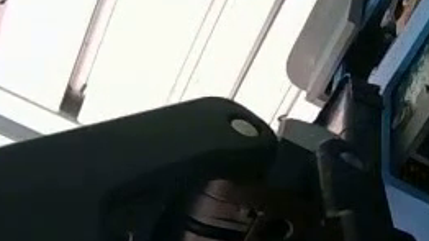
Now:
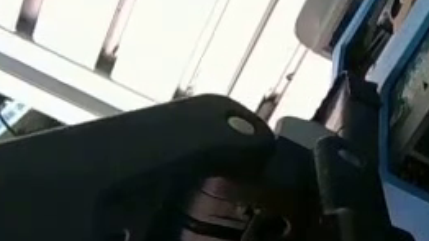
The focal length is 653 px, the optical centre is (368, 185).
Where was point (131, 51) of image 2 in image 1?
[99, 91]
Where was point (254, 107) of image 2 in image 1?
hidden
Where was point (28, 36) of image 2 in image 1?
out of view
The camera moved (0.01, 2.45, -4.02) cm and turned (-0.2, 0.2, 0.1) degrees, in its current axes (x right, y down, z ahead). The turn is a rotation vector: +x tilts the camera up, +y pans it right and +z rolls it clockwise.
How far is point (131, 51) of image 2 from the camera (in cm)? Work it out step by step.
Match in image 1: (99, 91)
Lens distortion: small
Corrected for the turn = (99, 91) rotated by (0.2, -0.2, -0.1) degrees = (96, 89)
Disparity in y = 89 - 51 = 38 px
Pixels from centre = 89 - 185 = -96 px
Depth = (focal length * move down - pixels from centre * move ahead) / disparity = (653 * 2.45 - (-96) * (-4.02)) / 38 = (1599.85 - 385.92) / 38 = 1213.93 / 38 = 31.9 cm
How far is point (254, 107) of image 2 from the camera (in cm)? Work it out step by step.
Match in image 1: hidden, so can't triangulate
Depth ≈ 33.6 cm
